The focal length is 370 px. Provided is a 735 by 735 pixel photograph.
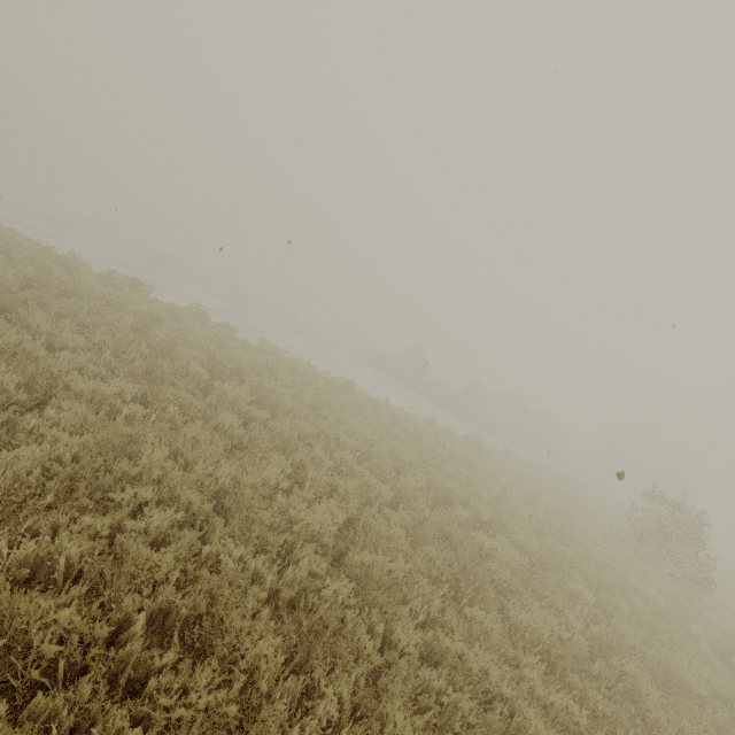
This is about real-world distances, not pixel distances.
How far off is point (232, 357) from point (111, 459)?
623cm

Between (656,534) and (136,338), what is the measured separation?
59.6 ft

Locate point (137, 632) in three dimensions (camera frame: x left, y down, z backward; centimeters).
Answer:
(191, 219, -304)

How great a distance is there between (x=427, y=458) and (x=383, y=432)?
6.87 feet

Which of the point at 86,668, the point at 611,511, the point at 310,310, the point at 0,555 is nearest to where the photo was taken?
the point at 86,668

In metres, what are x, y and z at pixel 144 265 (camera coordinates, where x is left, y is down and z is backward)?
(11.86, -5.40, -19.52)

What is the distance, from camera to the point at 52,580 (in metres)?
3.37

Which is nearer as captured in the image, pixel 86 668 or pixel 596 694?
pixel 86 668

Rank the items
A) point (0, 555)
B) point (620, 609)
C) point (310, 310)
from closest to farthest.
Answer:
point (0, 555) → point (620, 609) → point (310, 310)

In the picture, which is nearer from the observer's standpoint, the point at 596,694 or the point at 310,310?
the point at 596,694

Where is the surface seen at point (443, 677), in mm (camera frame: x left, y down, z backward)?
(-839, 3402, -4039)

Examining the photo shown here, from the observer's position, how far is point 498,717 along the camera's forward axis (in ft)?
13.3

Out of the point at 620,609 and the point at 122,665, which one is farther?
the point at 620,609

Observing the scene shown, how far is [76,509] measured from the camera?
4.20m

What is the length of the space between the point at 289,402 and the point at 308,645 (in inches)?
246

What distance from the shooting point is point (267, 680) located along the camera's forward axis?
10.6 feet

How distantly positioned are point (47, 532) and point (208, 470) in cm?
185

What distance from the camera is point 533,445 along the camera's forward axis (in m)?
29.7
